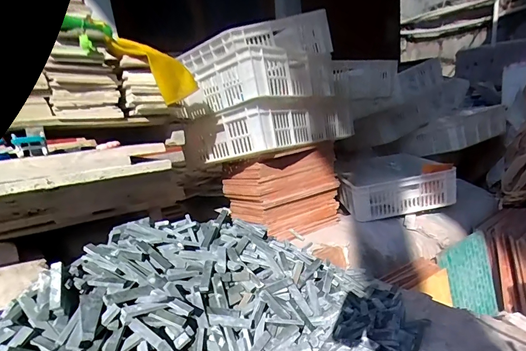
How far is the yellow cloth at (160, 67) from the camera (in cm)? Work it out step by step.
Edge pixels: (108, 37), (179, 102)
True size ~ 23.2 cm
Size in the image = sqrt((179 - 108)**2 + (102 - 37)**2) = 96 px
Focal length ~ 370 px
Distance from the camera = focal length * true size / size in the image = 370 * 23.2 / 96 = 89.4 cm
